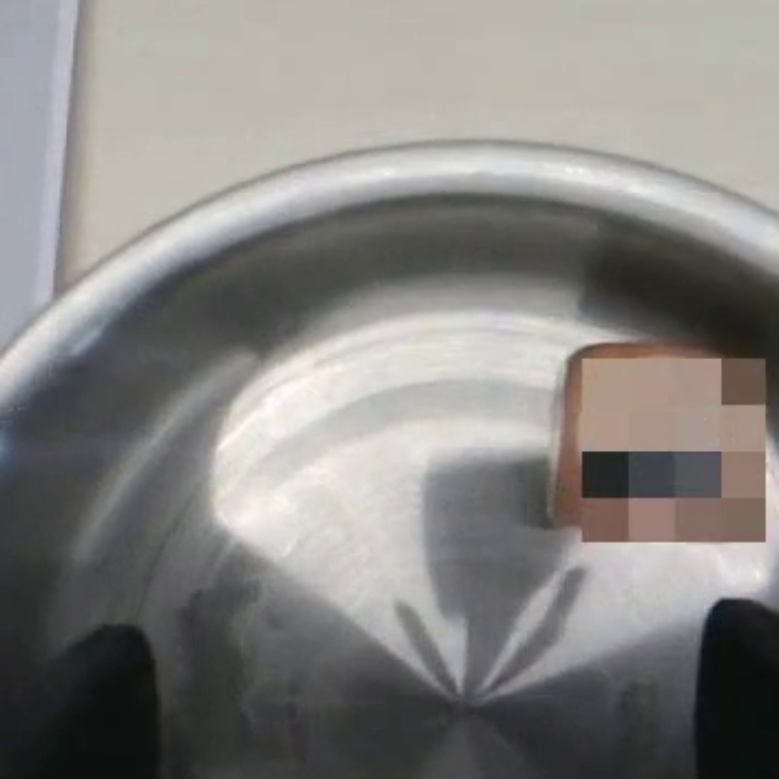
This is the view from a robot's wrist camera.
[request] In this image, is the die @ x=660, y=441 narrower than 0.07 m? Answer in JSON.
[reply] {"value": true}
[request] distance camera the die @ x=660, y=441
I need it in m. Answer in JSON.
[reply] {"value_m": 0.162}
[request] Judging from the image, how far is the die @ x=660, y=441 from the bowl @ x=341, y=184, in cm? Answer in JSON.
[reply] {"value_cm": 6.0}
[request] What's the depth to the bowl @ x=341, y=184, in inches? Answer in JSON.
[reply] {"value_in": 6.2}
